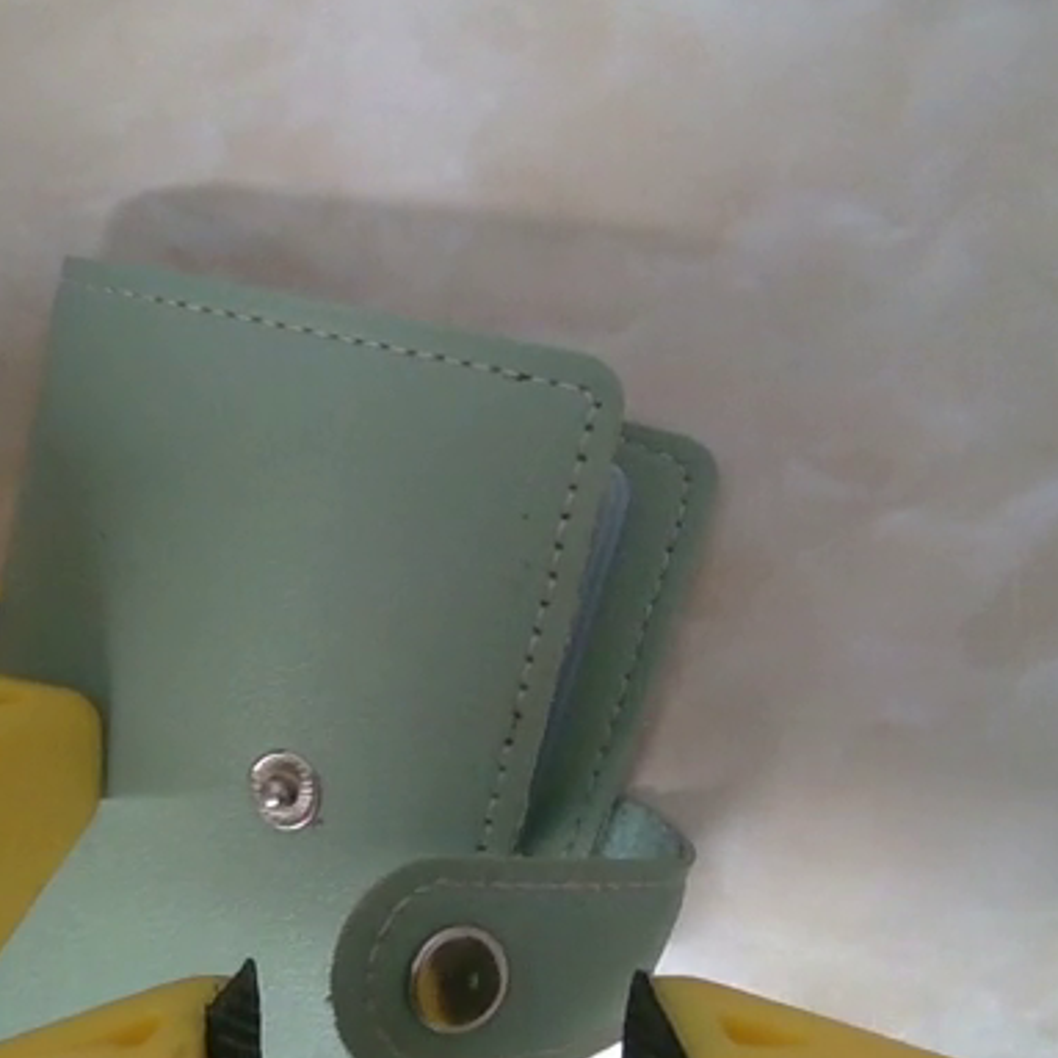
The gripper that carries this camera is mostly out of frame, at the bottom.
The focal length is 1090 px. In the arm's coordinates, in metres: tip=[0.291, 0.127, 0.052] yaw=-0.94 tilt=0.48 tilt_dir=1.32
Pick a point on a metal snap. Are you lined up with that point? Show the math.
Metal snap: pixel (462, 965)
Going straight down, the gripper lands at: (441, 1030)
Offset right in the image ≈ 0.001 m
Offset up in the image ≈ 0.004 m
Image right, in the arm's axes = (cos(yaw), sin(yaw)) = (cos(-0.94), sin(-0.94)) = (0.590, -0.808)
Image up, in the arm's axes = (-sin(yaw), cos(yaw)) = (0.808, 0.590)
Move = offset right × image right + offset up × image up = 0.001 × (0.590, -0.808) + 0.004 × (0.808, 0.590) = (0.004, 0.002) m
New position = tip + move = (0.291, 0.127) + (0.004, 0.002) = (0.295, 0.129) m
Length of the move = √(0.004² + 0.002²) = 0.004 m
Lined up (within 0.02 m)? 0.004 < 0.02, so yes
